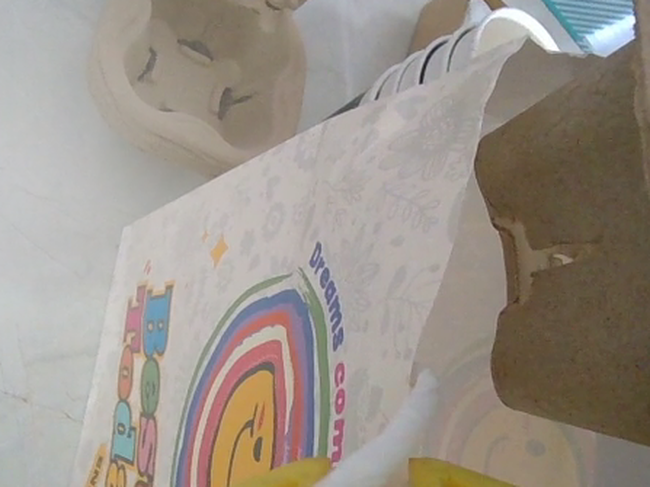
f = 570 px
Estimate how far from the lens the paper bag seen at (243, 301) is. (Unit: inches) roughly 6.7 inches
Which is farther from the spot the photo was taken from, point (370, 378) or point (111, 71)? point (111, 71)
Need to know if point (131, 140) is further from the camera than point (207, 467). yes
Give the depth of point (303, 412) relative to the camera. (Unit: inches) roughly 5.0 inches
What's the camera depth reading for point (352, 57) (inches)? roughly 17.8 inches
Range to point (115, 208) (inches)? roughly 13.0 inches
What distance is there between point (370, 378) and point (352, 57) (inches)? roughly 15.1 inches
